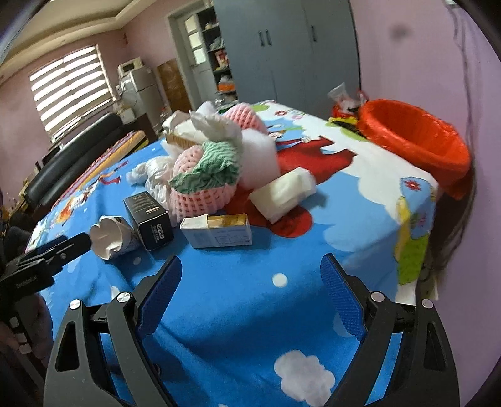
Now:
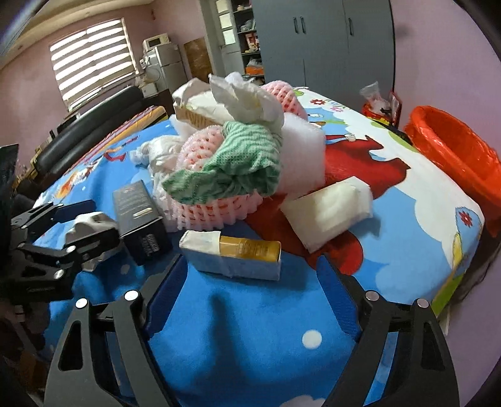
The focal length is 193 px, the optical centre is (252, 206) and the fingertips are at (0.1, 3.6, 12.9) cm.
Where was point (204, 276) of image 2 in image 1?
[199, 250]
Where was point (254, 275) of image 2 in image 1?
[233, 242]
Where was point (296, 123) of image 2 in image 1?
[254, 136]
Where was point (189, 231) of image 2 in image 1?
[186, 218]
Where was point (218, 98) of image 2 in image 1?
[196, 126]
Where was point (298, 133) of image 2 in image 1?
[255, 143]
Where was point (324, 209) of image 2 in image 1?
[277, 192]
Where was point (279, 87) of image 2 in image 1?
[242, 109]
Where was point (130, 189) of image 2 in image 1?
[138, 197]
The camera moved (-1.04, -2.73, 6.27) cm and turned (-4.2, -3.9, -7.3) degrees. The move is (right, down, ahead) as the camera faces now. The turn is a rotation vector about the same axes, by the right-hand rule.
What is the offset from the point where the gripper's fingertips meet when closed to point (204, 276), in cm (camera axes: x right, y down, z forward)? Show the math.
Same point in image 1: (199, 250)
Lens distortion: small
Without the rotation = (199, 250) rotated by (4.2, 3.9, 7.3) degrees = (209, 229)
Shift in y = 229 - 276 = -47 px
Pixels from centre = 229 - 206 = 23 px
Depth = (focal length * move down - pixels from centre * move ahead) / shift = (193 * (-2.73) - 23 * 6.27) / (-47) = (-526.89 - 144.21) / (-47) = -671.1 / (-47) = 14.3 cm
Right of the camera ≈ -3.8 cm
Down from the camera ≈ 5.5 cm
Offset = (right, down, depth) - fingertips = (-3.8, 5.5, 14.3) - (0.1, 3.6, 12.9) = (-3.9, 1.9, 1.4) cm
Between the fingers? no
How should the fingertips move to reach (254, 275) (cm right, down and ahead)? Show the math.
Same point in image 1: (233, 242)
Lens distortion: small
Without the rotation = (233, 242) rotated by (4.2, 3.9, 7.3) degrees = (243, 226)
Shift in y = 226 - 275 = -49 px
Pixels from centre = 226 - 206 = 20 px
Depth = (focal length * move down - pixels from centre * move ahead) / shift = (193 * (-2.73) - 20 * 6.27) / (-49) = (-526.89 - 125.4) / (-49) = -652.29 / (-49) = 13.3 cm
Right of the camera ≈ 0.2 cm
Down from the camera ≈ 5.0 cm
Offset = (right, down, depth) - fingertips = (0.2, 5.0, 13.3) - (0.1, 3.6, 12.9) = (0.1, 1.4, 0.4) cm
Between the fingers? maybe
